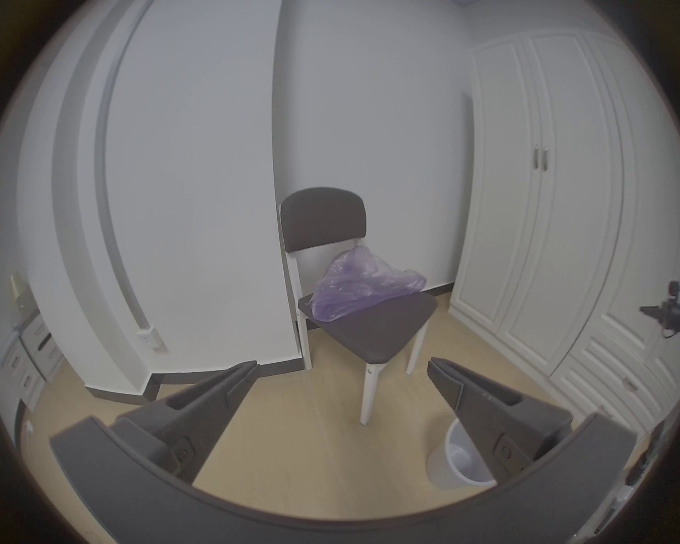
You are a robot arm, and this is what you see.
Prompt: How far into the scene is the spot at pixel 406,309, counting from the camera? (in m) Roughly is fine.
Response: Approx. 0.56 m.

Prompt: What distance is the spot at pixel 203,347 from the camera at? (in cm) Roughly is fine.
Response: Approx. 63 cm.

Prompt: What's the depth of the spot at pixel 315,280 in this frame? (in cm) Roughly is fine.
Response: Approx. 98 cm.

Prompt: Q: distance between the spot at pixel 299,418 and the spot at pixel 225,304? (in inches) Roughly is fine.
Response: Approx. 21 in.

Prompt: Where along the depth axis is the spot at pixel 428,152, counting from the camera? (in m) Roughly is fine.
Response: Approx. 0.92 m.

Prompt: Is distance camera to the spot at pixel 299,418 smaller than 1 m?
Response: Yes.

